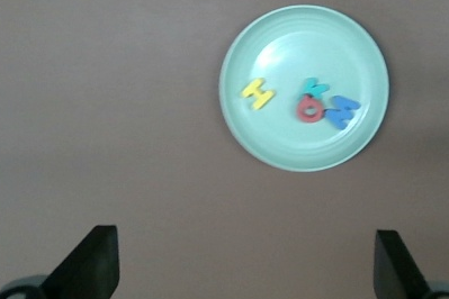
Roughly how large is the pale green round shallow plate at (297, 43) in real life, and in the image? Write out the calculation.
Real span ≈ 20.1 cm
Edges: (219, 88), (388, 88)
Span in pixels = 388 - 219 = 169 px
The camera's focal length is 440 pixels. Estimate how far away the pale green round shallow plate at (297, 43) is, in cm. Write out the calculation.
Depth = focal length * real span / span in pixels = 440 * 20.1 / 169 = 52.3 cm
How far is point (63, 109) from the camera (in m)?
0.578
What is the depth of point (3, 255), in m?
0.603
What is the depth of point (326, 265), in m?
0.562
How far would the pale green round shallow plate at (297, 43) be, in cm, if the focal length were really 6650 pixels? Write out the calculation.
Depth = focal length * real span / span in pixels = 6650 * 20.1 / 169 = 790.9 cm
